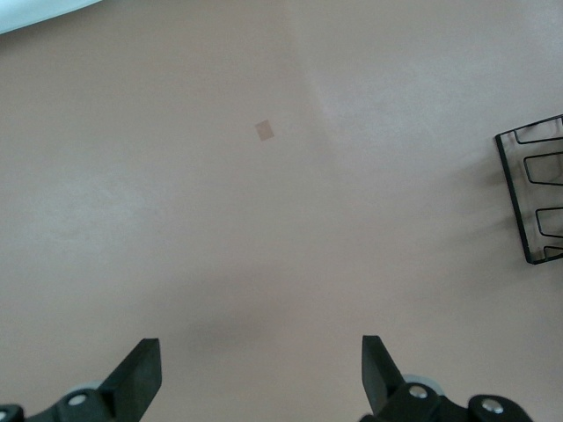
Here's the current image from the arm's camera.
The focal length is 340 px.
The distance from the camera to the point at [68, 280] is 0.601 metres.
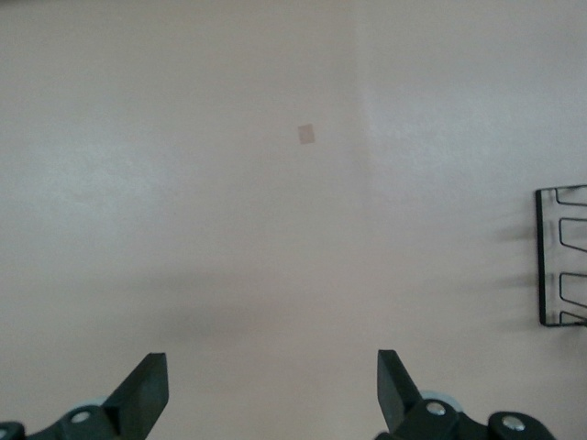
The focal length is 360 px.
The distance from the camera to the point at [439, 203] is 0.571 metres.
